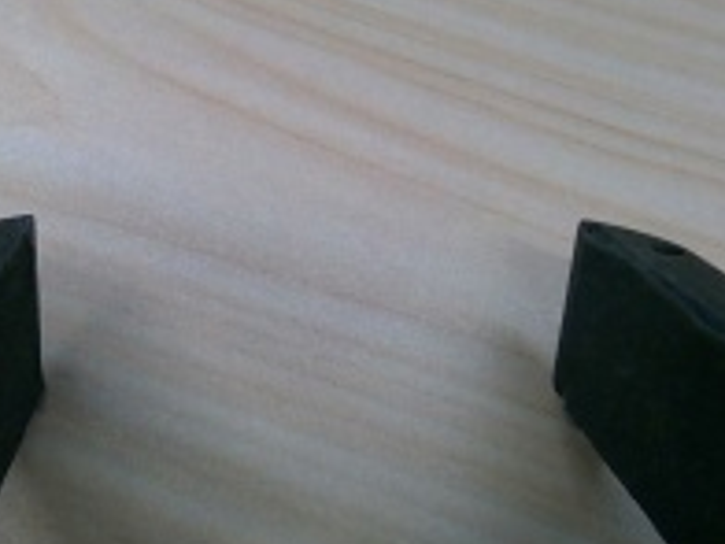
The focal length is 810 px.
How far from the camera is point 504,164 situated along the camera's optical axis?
0.417 feet

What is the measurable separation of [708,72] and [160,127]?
0.090m

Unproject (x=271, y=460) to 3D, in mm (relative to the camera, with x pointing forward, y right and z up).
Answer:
(101, -12, -23)

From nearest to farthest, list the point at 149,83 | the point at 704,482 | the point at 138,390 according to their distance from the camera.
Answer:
the point at 704,482
the point at 138,390
the point at 149,83

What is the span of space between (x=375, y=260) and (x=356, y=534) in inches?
1.46

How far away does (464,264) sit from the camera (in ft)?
0.387

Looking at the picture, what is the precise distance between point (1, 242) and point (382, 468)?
0.177 feet

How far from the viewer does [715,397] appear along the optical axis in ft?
0.235

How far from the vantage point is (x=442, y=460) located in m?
0.105

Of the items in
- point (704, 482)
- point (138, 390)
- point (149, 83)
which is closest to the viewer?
point (704, 482)

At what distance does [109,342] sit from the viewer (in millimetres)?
104

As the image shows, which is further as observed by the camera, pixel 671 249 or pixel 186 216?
pixel 186 216

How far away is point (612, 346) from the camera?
86 mm

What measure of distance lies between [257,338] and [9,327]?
39 mm

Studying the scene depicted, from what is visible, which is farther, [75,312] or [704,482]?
[75,312]

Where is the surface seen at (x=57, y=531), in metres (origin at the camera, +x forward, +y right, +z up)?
(0.093, -0.036, -0.031)

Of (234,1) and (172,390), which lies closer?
(172,390)

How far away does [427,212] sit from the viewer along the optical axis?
121 millimetres

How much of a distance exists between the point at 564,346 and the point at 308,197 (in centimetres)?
4.0

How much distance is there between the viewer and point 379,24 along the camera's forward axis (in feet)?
0.448

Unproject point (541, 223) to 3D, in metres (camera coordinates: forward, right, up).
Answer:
(0.123, 0.025, 0.007)

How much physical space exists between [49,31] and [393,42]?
5.8 cm

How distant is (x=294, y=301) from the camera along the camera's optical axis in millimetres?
111
